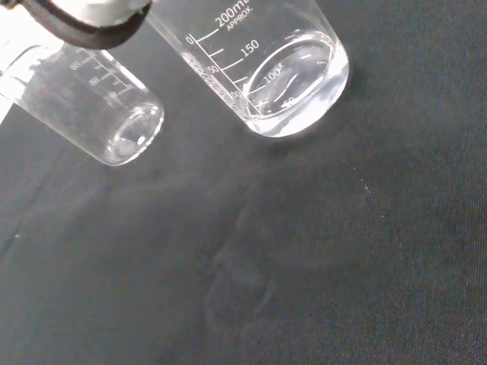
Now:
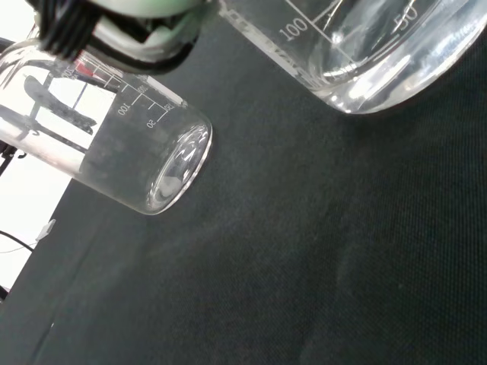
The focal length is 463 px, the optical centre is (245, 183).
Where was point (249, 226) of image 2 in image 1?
[189, 189]
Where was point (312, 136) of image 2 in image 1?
[234, 140]
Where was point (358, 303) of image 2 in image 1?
[244, 237]
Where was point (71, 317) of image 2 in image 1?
[35, 232]
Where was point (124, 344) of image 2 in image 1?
[92, 252]
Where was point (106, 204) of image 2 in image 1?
[60, 146]
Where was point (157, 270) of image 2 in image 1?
[118, 207]
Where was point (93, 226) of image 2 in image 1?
[47, 162]
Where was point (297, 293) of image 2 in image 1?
[215, 230]
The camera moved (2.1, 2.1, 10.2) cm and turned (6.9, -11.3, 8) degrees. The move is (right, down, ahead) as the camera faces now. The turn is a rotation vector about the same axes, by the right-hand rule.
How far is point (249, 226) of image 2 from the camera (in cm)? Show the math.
In image 1: (189, 189)
Lens distortion: small
Corrected for the turn = (189, 189) rotated by (-6.9, 11.3, -8) degrees = (286, 246)
Shift in x = 286 − 249 = 37 px
Pixels from centre = 286 − 245 = 41 px
Depth = (focal length × move right − pixels from centre × move ahead) / shift = (463 × 2.1 − 41 × 10.2) / 37 = (972.3 − 418.2) / 37 = 554.1 / 37 = 15.0 cm
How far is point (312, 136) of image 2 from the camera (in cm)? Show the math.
In image 1: (234, 140)
Lens distortion: small
Corrected for the turn = (234, 140) rotated by (-6.9, 11.3, -8) degrees = (324, 191)
Shift in y = 191 − 136 = 55 px
Pixels from centre = 191 − 183 = 8 px
Depth = (focal length × move down − pixels from centre × move ahead) / shift = (463 × 2.1 − 8 × 10.2) / 55 = (972.3 − 81.6) / 55 = 890.7 / 55 = 16.2 cm
